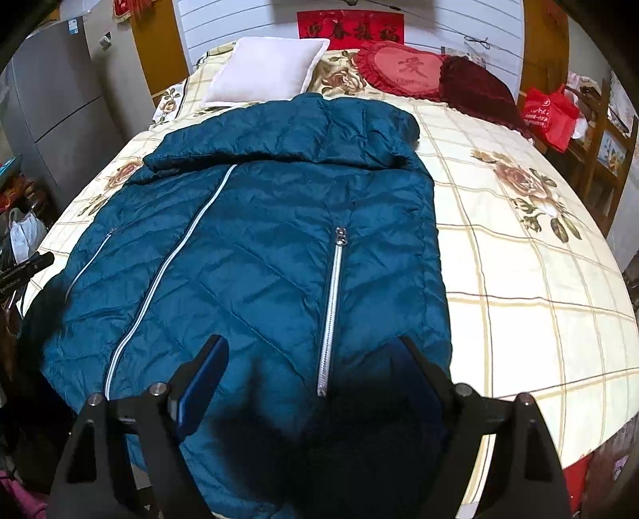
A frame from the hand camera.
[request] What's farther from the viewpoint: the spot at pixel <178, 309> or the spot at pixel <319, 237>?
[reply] The spot at pixel <319, 237> is further.
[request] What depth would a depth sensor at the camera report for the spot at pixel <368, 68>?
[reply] Close to 76.5 cm.
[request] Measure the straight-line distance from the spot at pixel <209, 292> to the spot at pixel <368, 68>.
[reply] Best guess: 112.3 cm.
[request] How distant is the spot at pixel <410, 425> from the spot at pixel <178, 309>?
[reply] Around 19.7 cm, point to point.
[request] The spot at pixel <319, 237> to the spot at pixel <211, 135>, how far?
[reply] roughly 28.5 cm
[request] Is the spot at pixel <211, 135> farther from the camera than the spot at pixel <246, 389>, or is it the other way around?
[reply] the spot at pixel <211, 135>
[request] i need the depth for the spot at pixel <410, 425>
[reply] The depth is 11.8 cm.
